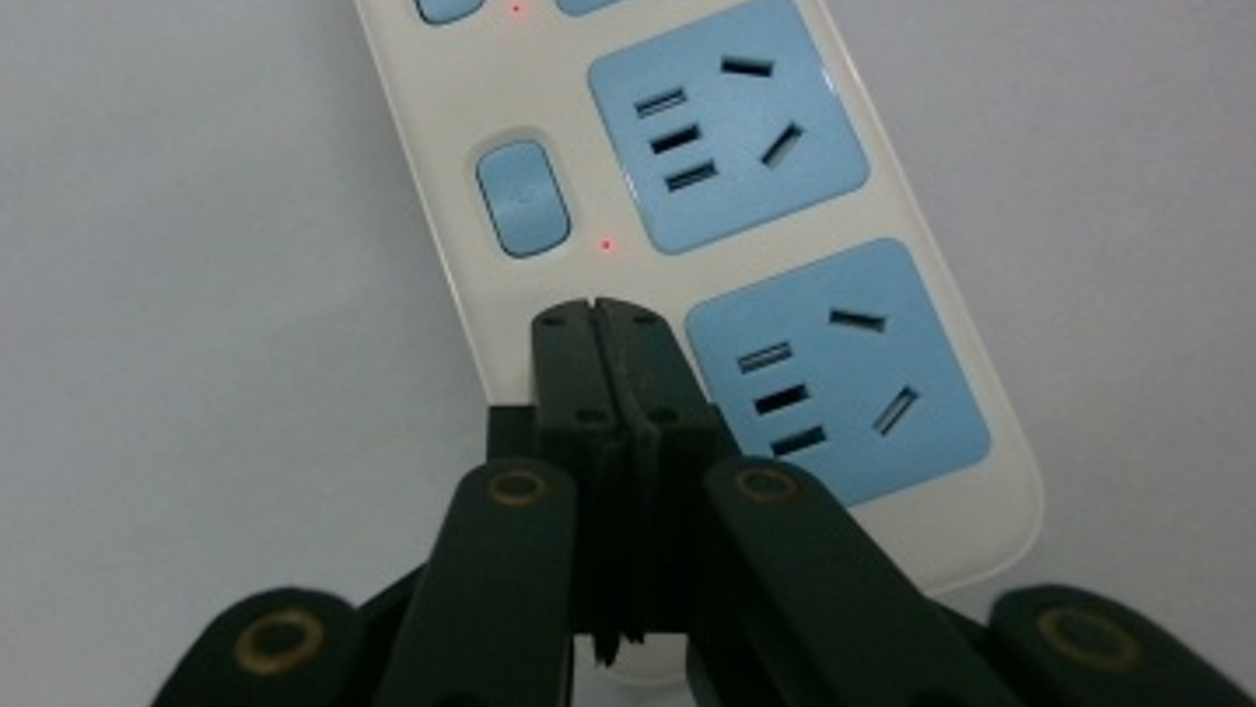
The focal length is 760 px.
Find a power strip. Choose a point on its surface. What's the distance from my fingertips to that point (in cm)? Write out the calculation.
Where the fingertips would meet: at (600, 355), depth ≈ 11.2 cm
Power strip: at (652, 162), depth ≈ 11.7 cm
Ahead = object depth - fingertip depth = 11.7 - 11.2 = 0.5 cm
Right of the fingertips ≈ 0.8 cm
Down from the fingertips ≈ -2.9 cm
Distance = √(ahead² + right² + down²) = √(0.5² + 0.8² + (-2.9)²) = 3.0 cm
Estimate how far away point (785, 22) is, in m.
0.12
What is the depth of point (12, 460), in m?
0.15
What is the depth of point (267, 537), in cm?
14.5
